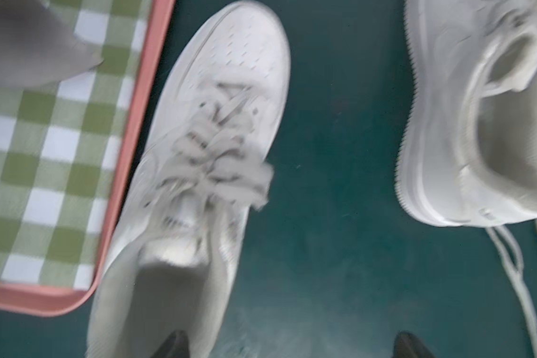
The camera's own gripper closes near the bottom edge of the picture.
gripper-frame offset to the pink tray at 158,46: 11.4 cm left; 5.8 cm up; 22.3 cm forward
